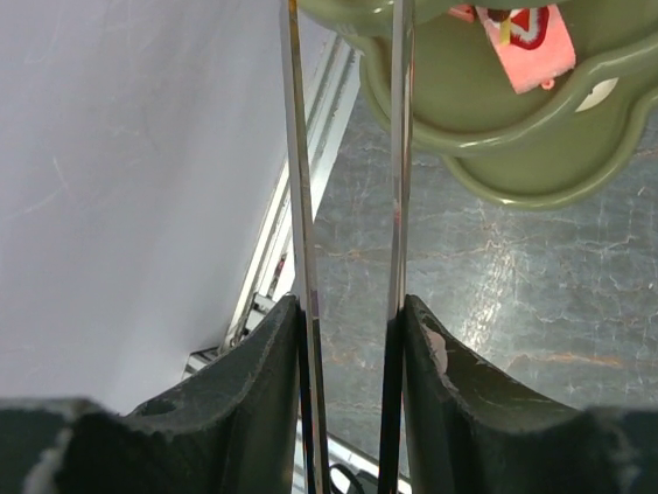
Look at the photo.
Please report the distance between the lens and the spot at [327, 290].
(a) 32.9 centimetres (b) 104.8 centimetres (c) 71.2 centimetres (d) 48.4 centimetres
(d)
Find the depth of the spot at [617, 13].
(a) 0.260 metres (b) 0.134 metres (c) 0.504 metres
(a)
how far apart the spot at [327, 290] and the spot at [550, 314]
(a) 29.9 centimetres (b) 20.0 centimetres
(b)
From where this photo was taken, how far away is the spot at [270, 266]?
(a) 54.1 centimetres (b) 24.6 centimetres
(a)
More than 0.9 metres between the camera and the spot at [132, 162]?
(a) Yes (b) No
(b)
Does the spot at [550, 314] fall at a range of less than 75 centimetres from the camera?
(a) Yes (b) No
(a)
